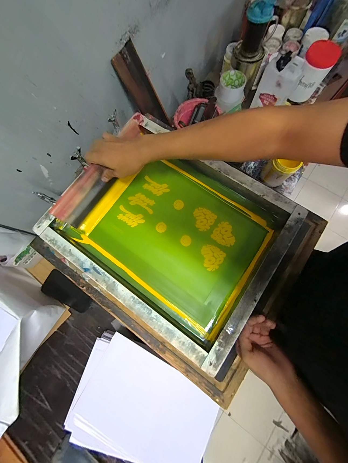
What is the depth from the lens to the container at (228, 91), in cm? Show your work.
Edge pixels: (231, 69), (231, 111)
Physical size across the view ~ 14.5 cm
Size in pixels = 111 - 69 = 42 px
Focal length ~ 170 px
Depth = focal length * physical size / size in pixels = 170 * 14.5 / 42 = 58.7 cm
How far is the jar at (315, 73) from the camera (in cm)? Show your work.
Edge pixels: (333, 41), (288, 102)
Physical size across the view ~ 27.5 cm
Size in pixels = sqrt((333 - 288)**2 + (102 - 41)**2) = 76 px
Depth = focal length * physical size / size in pixels = 170 * 27.5 / 76 = 61.5 cm
